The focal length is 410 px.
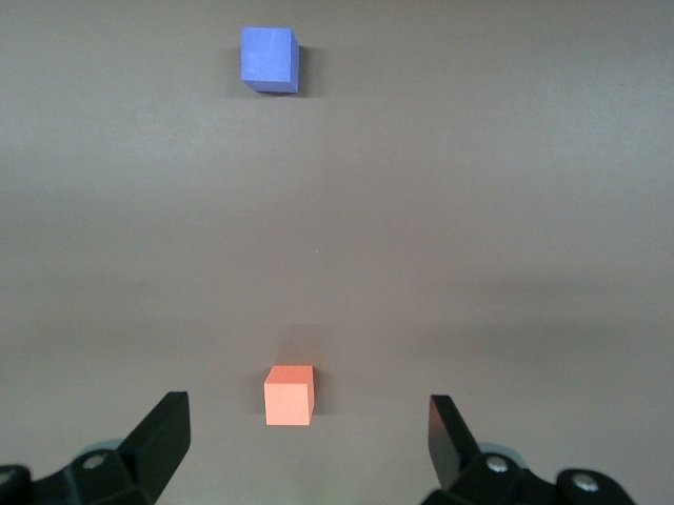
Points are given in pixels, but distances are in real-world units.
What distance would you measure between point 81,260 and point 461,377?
23.30 inches

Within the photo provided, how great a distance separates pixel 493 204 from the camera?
0.56 meters

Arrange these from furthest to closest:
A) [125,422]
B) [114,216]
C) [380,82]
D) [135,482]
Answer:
1. [125,422]
2. [114,216]
3. [380,82]
4. [135,482]

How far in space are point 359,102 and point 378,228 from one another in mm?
172

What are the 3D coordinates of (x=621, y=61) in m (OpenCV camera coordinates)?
(0.364, -0.249, 0.520)

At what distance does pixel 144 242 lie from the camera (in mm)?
592

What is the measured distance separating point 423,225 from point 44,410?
0.66 m

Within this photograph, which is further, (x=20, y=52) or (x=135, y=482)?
(x=20, y=52)

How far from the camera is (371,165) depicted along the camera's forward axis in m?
0.56

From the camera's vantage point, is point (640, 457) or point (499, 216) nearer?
point (499, 216)

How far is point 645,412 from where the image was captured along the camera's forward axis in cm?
60.1

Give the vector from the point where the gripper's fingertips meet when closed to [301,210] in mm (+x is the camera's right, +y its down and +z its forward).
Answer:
(-42, -120, 410)

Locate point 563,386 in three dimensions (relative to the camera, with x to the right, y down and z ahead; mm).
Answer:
(333, 197, 600)

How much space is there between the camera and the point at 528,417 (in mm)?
611

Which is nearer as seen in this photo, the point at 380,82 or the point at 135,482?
the point at 135,482

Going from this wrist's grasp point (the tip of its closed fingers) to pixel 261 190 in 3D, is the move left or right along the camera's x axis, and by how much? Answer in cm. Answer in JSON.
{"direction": "left", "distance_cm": 9.8}

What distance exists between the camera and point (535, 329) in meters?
0.59

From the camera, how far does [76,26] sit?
1.786 feet

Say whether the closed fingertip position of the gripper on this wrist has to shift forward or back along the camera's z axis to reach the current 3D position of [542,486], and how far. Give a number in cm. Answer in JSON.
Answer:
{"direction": "back", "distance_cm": 6.2}

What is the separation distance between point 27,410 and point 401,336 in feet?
2.00

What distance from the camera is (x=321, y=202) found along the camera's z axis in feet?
1.87

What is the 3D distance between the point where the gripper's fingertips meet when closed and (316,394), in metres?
0.48

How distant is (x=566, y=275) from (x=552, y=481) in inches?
12.77

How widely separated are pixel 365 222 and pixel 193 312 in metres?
0.29

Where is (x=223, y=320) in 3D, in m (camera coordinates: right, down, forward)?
(-0.173, 0.099, 0.607)

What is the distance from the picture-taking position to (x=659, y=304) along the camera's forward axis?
572 millimetres

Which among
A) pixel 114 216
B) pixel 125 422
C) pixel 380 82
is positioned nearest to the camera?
pixel 380 82
